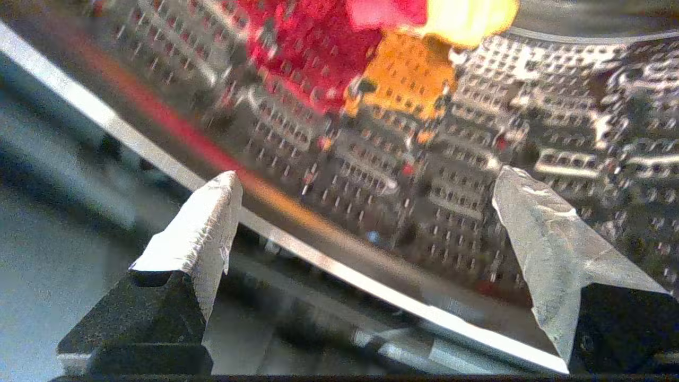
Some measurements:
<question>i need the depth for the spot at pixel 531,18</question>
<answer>The range from the camera to the spot at pixel 531,18 is 14.5 inches.</answer>
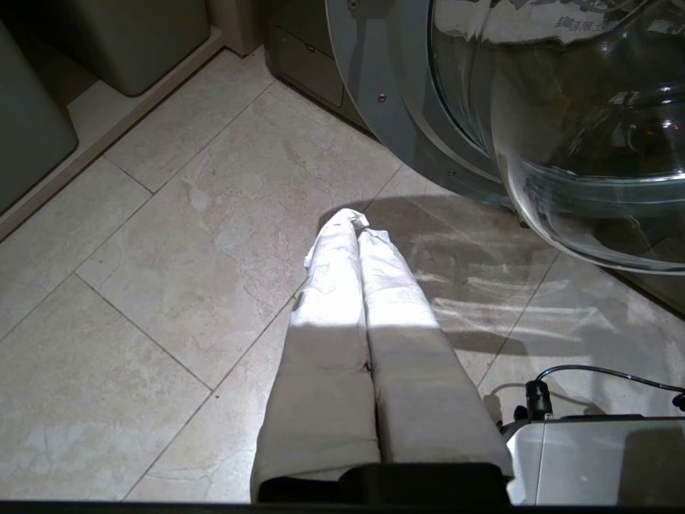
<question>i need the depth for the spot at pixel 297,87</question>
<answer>The range from the camera to the spot at pixel 297,87 is 38.5 inches.</answer>
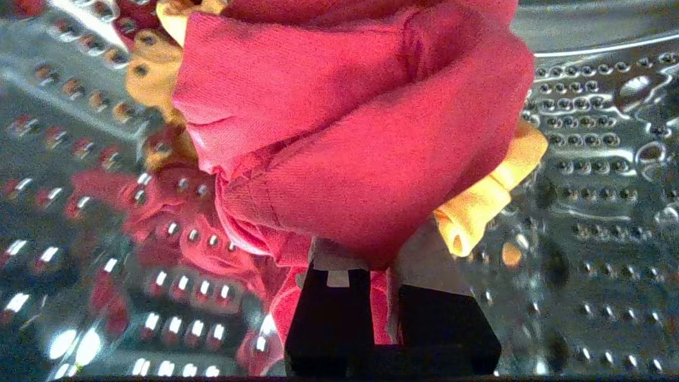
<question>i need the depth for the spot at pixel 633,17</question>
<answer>The range from the camera to the spot at pixel 633,17 is 9.4 inches.</answer>
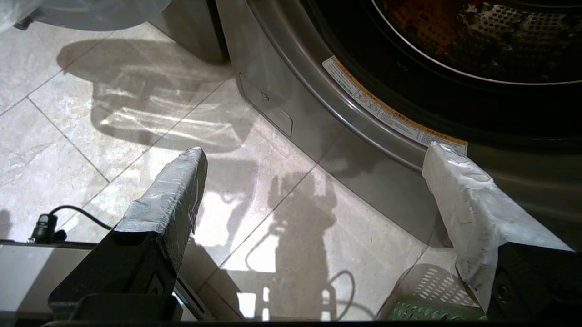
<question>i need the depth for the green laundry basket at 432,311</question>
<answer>The range from the camera to the green laundry basket at 432,311 is 19.4 inches.</answer>
